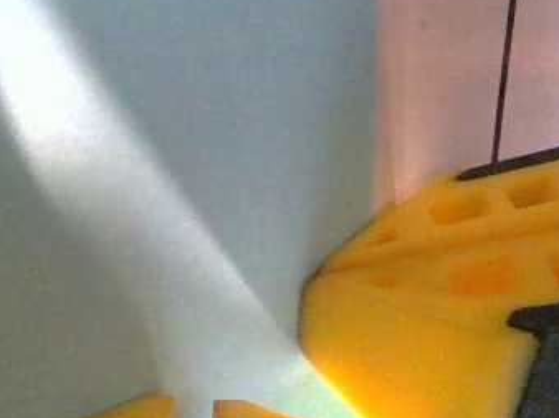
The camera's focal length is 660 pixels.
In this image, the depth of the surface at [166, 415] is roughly 8 centimeters.
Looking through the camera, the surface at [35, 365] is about 8 centimeters away.
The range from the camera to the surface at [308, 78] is 10 centimeters.
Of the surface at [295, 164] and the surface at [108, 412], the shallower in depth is the surface at [108, 412].
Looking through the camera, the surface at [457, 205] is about 13 centimeters away.
